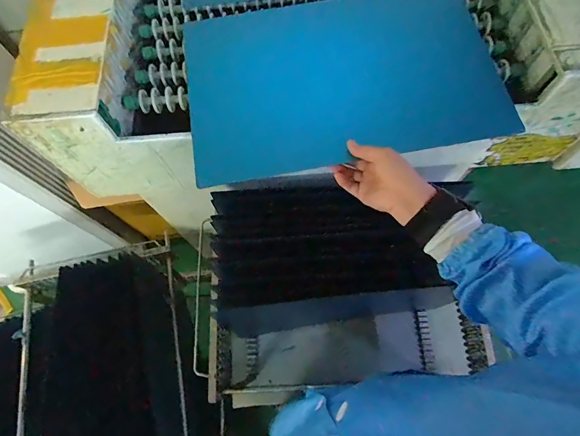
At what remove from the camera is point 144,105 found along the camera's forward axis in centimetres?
62.6

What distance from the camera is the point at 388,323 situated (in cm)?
94.3

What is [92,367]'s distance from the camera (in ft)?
2.766

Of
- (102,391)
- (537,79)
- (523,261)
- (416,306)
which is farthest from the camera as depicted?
(416,306)

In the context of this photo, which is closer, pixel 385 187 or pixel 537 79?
pixel 385 187

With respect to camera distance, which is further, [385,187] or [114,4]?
[114,4]

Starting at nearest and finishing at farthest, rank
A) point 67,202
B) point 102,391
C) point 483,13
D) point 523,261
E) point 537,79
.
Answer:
point 523,261, point 537,79, point 483,13, point 102,391, point 67,202

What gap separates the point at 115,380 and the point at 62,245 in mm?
891

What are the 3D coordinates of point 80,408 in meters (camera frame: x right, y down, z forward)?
(-0.472, 0.430, 0.812)

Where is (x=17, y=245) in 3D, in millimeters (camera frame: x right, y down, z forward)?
(-1047, 105, 1378)

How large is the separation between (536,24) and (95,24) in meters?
0.722

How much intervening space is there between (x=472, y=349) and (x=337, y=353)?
0.330 meters

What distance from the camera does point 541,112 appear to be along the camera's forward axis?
0.598m

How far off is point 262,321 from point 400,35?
0.736 meters

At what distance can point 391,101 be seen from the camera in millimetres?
780

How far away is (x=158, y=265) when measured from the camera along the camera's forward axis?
3.225 ft

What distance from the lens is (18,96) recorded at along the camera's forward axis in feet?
1.780

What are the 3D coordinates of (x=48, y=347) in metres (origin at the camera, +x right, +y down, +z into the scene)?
(-0.585, 0.313, 0.871)

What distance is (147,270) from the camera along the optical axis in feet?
3.102

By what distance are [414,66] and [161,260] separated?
2.583 ft

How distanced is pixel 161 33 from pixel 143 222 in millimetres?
891

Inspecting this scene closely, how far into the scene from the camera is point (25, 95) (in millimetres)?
544

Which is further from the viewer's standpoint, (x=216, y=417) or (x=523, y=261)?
(x=216, y=417)
